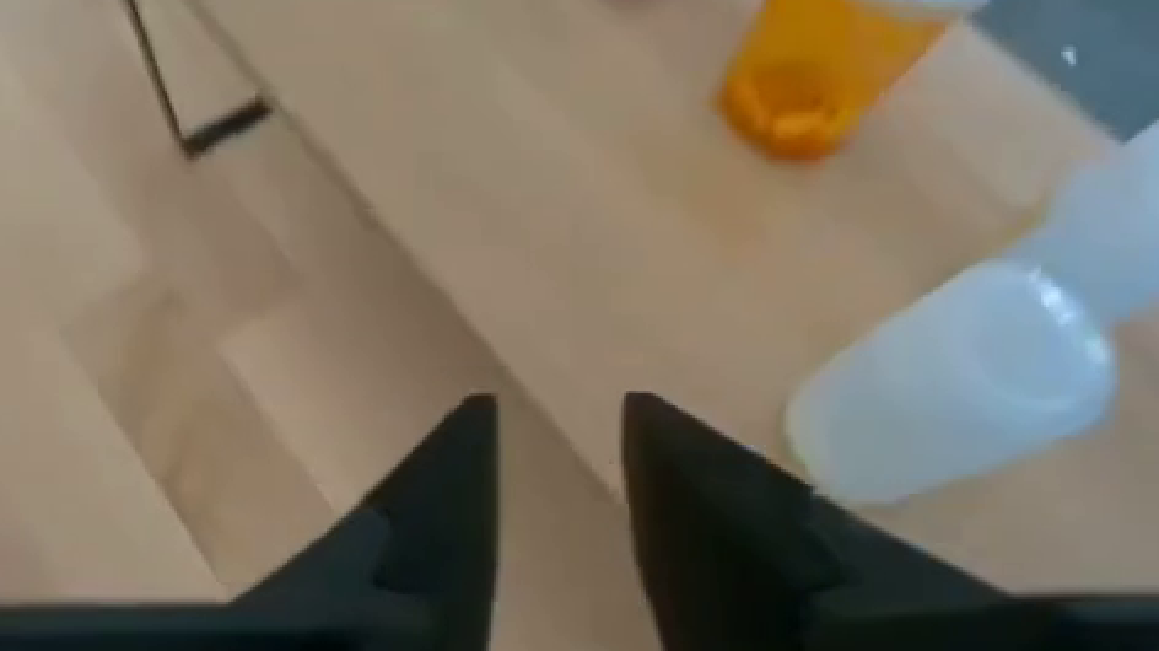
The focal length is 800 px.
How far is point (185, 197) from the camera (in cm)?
36.4
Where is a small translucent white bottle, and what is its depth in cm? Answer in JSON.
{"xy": [978, 379], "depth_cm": 13.3}
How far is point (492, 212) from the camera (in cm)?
20.6
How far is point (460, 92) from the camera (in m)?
0.222
